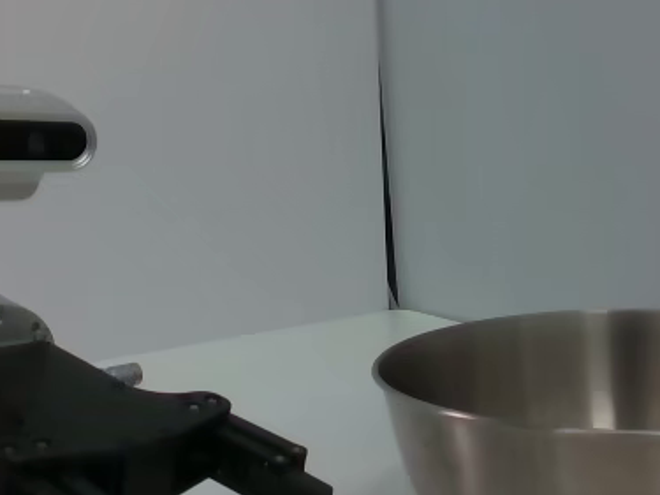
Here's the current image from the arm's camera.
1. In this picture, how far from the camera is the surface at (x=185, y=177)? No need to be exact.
0.95 meters.
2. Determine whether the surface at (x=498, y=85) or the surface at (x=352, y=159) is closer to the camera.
The surface at (x=498, y=85).
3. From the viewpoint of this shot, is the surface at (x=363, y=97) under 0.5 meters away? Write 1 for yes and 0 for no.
0
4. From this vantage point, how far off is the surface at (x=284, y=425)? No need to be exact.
0.70 meters.
